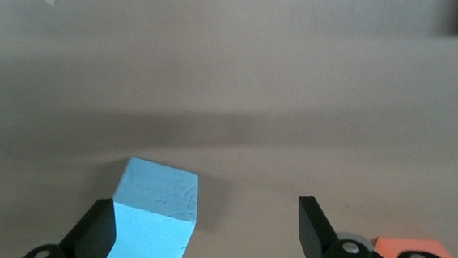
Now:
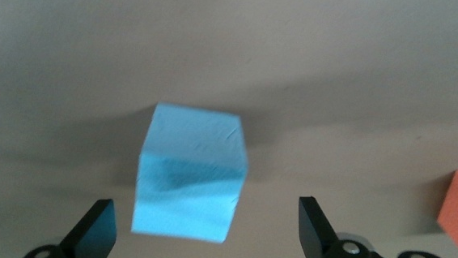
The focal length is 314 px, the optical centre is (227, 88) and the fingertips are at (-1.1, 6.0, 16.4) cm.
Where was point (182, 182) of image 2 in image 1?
[142, 229]
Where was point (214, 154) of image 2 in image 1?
[171, 207]
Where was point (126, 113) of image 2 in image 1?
[102, 163]
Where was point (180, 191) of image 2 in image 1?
[138, 238]
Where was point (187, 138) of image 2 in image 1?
[151, 191]
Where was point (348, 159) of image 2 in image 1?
[288, 219]
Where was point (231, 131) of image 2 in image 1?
[188, 188]
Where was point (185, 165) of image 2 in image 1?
[146, 214]
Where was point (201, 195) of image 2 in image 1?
[156, 241]
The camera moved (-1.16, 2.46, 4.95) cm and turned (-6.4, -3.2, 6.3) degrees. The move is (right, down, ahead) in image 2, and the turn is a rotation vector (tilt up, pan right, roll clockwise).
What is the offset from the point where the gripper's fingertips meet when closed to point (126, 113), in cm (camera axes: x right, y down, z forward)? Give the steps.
In image 1: (102, 163)
Lens distortion: small
Corrected for the turn = (102, 163) rotated by (6.4, 3.2, -6.3) degrees = (131, 137)
Parallax in y = 137 - 113 = 24 px
Pixels from centre = 137 - 88 = 49 px
Depth = (focal length × move down - pixels from centre × move ahead) / parallax = (314 × 2.46 - 49 × 4.95) / 24 = (772.44 - 242.55) / 24 = 529.89 / 24 = 22.1 cm
Right of the camera = (x - centre x) × depth / focal length = (126 - 227) × 22.1 / 314 = -7.1 cm
Down from the camera = (y - centre y) × depth / focal length = (113 - 88) × 22.1 / 314 = 1.8 cm
Offset = (right, down, depth) - fingertips = (-7.1, 1.8, 22.1) - (-1.1, 6.0, 16.4) = (-6.0, -4.2, 5.7) cm
Between the fingers? no
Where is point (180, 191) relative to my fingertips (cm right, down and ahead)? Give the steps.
In image 1: (138, 238)
Lens distortion: small
Corrected for the turn = (138, 238) rotated by (6.4, 3.2, -6.3) degrees = (174, 203)
Parallax in y = 203 - 191 = 12 px
Pixels from centre = 203 - 88 = 115 px
Depth = (focal length × move down - pixels from centre × move ahead) / parallax = (314 × 2.46 - 115 × 4.95) / 12 = (772.44 - 569.25) / 12 = 203.19 / 12 = 16.9 cm
Right of the camera = (x - centre x) × depth / focal length = (180 - 227) × 16.9 / 314 = -2.5 cm
Down from the camera = (y - centre y) × depth / focal length = (191 - 88) × 16.9 / 314 = 5.5 cm
Offset = (right, down, depth) - fingertips = (-2.5, 5.5, 16.9) - (-1.1, 6.0, 16.4) = (-1.4, -0.5, 0.5) cm
Between the fingers? maybe
